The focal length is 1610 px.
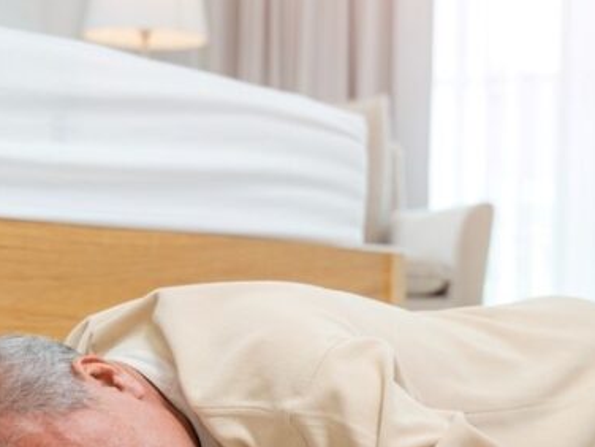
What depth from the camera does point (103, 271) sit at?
223 cm

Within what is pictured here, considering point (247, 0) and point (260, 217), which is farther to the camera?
point (247, 0)

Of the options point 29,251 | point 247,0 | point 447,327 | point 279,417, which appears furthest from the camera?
point 247,0

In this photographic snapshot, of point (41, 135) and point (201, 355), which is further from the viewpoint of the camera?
point (41, 135)

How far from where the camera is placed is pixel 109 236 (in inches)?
88.0

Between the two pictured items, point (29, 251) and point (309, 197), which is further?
point (309, 197)

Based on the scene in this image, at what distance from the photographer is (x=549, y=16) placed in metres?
4.82

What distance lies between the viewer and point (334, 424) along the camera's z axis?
1274 millimetres

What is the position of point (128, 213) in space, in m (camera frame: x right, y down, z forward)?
(-0.24, -0.01, 2.27)

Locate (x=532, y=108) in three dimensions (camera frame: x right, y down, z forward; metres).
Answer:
(0.70, -0.34, 4.82)

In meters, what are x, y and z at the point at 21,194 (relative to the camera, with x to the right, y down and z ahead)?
(-0.37, -0.04, 2.13)

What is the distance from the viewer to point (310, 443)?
1291 mm

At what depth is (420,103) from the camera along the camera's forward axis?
4941 mm

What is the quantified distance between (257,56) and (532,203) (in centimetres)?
102

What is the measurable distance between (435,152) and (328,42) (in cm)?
51

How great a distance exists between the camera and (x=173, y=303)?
146cm

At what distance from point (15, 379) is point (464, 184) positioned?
368cm

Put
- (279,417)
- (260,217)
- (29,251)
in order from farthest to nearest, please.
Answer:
(260,217), (29,251), (279,417)

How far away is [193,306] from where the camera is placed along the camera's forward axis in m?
1.45

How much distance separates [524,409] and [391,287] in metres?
1.25

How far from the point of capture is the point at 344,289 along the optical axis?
8.89 feet

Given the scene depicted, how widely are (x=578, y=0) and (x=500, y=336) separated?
10.8 ft

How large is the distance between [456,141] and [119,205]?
2.75 metres
